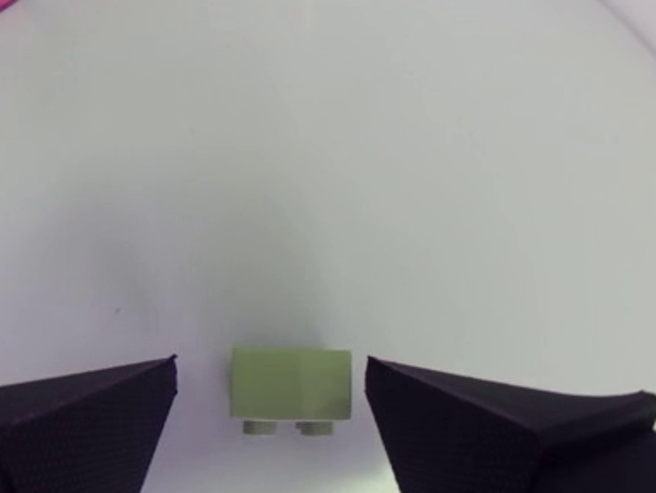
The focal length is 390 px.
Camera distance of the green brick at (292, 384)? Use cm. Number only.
9.7
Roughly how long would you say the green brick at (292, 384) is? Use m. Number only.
0.032
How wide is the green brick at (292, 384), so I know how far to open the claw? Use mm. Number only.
19
